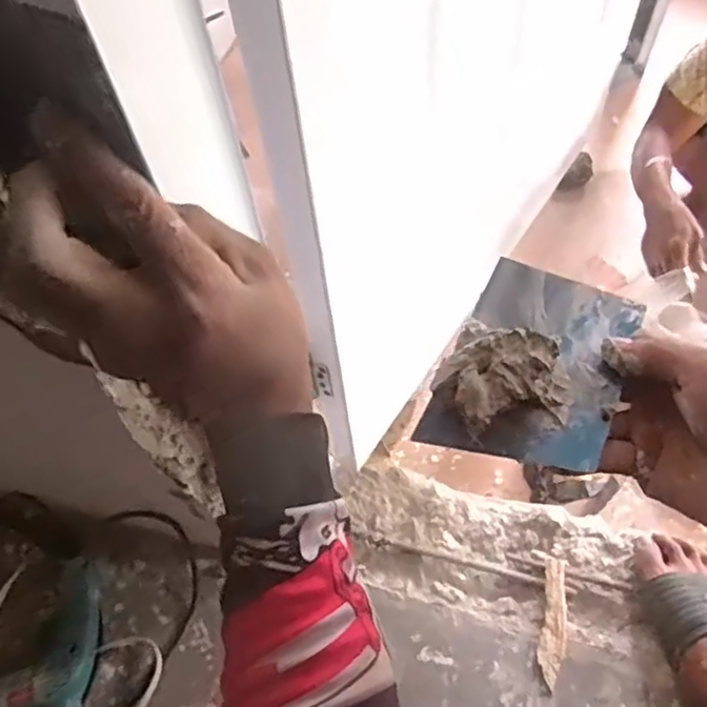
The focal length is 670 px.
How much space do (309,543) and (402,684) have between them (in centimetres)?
51.7

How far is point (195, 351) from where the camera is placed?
30.0cm

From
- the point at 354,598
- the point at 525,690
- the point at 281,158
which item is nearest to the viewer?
the point at 354,598

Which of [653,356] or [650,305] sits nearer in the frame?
[653,356]

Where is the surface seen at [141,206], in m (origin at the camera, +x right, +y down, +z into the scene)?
(-0.083, -0.058, 0.283)

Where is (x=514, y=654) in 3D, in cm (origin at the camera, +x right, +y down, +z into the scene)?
(19.1, 35.6, 76.5)

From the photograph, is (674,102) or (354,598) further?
(674,102)

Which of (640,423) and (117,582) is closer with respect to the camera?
(640,423)

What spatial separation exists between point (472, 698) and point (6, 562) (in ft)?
1.960

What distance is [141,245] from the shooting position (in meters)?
0.289

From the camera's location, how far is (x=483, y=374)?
344mm

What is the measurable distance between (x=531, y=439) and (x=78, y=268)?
229 mm

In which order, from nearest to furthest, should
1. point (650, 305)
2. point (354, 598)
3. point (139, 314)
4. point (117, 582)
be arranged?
point (139, 314), point (354, 598), point (117, 582), point (650, 305)

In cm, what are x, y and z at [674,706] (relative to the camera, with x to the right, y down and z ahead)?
(36.6, 40.3, 71.5)

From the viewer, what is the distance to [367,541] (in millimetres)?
853

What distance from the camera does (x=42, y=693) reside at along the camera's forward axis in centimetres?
74.9

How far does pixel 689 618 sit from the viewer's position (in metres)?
0.703

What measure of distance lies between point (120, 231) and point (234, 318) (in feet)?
0.183

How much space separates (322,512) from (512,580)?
0.567m

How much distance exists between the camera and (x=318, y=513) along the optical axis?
0.340 m

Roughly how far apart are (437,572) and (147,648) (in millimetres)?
349

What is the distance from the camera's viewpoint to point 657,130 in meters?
1.086

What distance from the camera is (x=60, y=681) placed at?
761 mm
